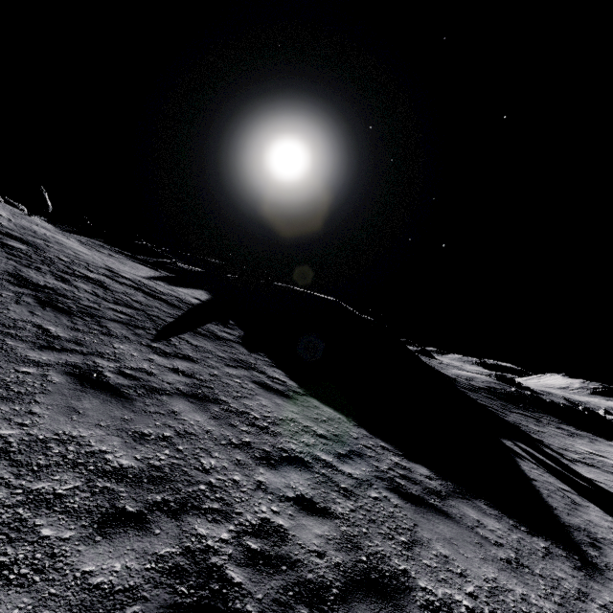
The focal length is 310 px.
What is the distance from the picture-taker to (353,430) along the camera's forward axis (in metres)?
7.70

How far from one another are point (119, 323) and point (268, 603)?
7878 mm

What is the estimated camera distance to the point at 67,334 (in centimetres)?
648

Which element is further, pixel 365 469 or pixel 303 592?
pixel 365 469

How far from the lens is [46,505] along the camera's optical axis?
2.81 metres

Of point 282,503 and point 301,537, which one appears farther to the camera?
point 282,503

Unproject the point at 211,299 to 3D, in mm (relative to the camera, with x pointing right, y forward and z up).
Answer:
(-6311, 20297, 476)

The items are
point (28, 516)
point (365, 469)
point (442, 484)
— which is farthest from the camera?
point (442, 484)

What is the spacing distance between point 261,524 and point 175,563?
1087mm

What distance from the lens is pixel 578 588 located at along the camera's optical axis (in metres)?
4.81

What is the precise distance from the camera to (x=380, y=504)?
4.96 meters

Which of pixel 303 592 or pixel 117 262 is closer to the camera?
pixel 303 592

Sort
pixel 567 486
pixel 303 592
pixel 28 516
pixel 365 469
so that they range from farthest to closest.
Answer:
1. pixel 567 486
2. pixel 365 469
3. pixel 303 592
4. pixel 28 516

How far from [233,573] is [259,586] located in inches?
10.6

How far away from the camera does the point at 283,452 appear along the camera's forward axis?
17.5 ft

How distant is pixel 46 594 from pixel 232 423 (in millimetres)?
3448

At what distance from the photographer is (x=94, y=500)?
304 centimetres

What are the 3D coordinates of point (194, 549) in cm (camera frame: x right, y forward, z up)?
(-108, 296, -235)

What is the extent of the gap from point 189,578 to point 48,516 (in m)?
1.36

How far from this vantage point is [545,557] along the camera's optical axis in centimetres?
532

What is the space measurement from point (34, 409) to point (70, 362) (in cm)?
167

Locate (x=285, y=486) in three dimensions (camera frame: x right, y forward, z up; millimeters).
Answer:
(-300, 4465, -2616)

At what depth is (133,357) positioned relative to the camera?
668cm
